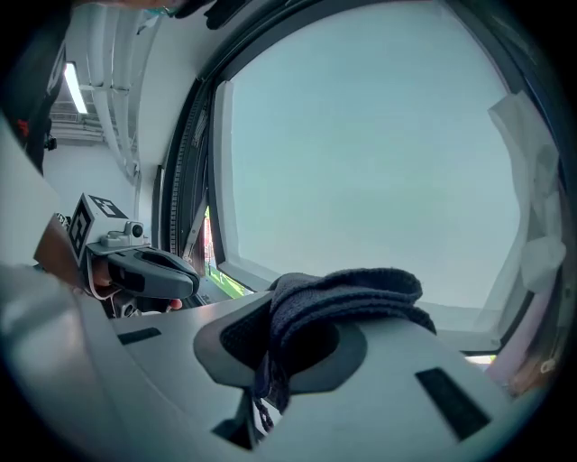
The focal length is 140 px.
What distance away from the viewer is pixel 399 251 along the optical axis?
7.09 inches

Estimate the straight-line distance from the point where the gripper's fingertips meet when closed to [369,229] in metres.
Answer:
0.18

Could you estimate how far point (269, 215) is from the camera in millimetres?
334

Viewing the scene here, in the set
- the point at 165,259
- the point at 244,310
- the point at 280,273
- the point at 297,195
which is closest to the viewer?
the point at 244,310

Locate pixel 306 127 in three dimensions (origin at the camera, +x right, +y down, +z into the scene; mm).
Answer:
(36, -208, 243)

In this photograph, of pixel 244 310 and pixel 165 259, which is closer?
pixel 244 310

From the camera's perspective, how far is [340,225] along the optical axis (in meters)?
0.24

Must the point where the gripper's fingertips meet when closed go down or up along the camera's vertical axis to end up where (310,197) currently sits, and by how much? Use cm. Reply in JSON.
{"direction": "up", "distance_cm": 11.5}

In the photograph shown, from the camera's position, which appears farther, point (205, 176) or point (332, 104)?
point (205, 176)

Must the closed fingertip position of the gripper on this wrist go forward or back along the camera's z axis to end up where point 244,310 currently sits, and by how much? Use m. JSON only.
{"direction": "back", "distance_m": 0.033}

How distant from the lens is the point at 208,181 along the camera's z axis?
0.41m

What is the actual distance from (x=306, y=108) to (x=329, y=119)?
65 mm

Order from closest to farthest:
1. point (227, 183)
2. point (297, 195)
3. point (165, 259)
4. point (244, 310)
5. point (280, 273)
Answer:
point (244, 310) → point (165, 259) → point (297, 195) → point (280, 273) → point (227, 183)

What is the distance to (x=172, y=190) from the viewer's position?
0.33 meters

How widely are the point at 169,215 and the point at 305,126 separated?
1.485 ft

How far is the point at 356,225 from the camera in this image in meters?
0.22

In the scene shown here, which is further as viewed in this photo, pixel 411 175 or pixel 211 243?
pixel 211 243

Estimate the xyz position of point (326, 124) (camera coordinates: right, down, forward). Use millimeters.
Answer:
(73, -196, 217)

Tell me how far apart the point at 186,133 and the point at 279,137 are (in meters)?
0.33

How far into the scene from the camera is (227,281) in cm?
42.0

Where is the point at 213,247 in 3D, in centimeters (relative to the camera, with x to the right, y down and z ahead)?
(-27.3, 7.0, 45.5)

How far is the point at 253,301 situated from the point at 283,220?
23.4 cm

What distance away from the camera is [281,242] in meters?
0.32

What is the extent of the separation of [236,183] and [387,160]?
0.38m

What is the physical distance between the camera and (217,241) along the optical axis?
457 mm

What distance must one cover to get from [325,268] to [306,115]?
32.2cm

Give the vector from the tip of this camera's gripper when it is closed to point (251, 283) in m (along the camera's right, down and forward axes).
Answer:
(-0.098, 0.106, 0.262)
